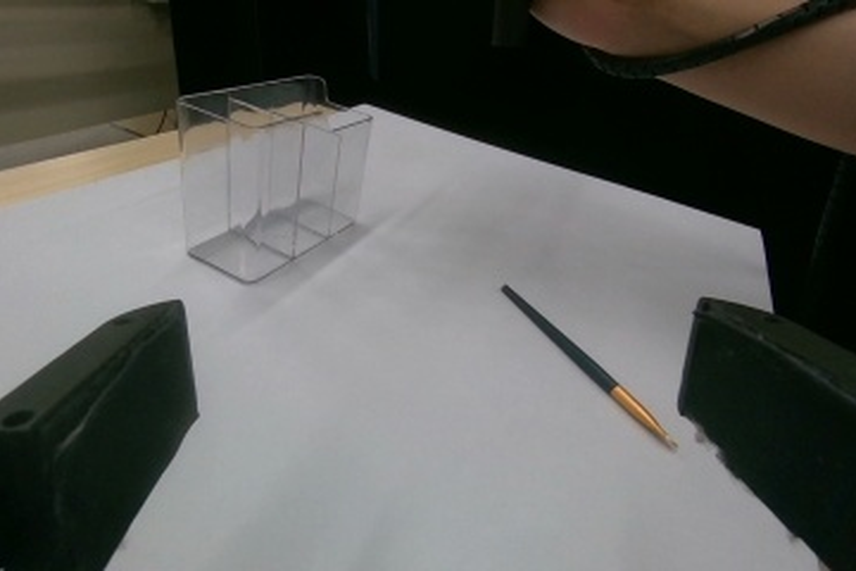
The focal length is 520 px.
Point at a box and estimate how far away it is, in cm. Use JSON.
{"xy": [274, 172], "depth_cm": 29.8}
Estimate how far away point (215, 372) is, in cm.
26.1
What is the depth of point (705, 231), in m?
0.515
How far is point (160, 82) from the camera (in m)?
1.736
